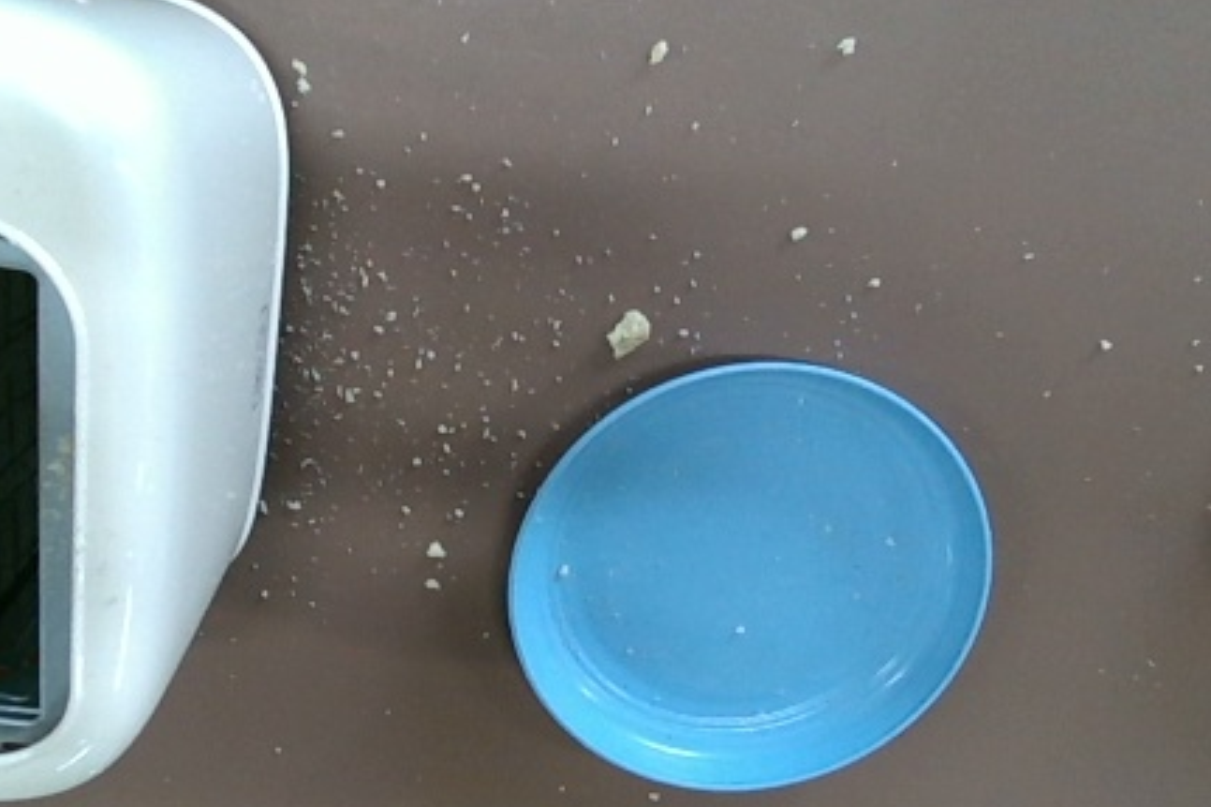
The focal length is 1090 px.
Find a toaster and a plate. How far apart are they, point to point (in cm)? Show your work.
Toaster: pixel (37, 141), depth ≈ 24.3 cm
Plate: pixel (751, 563), depth ≈ 46.0 cm
Offset across the image ≈ 24.2 cm
Depth offset = 46.0 - 24.3 = 21.7 cm
Distance = √(offset across the image² + depth offset²) = √(24.2² + 21.7²) = 32.5 cm
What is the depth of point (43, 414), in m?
0.269
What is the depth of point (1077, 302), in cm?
42.8
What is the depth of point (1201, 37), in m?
0.393
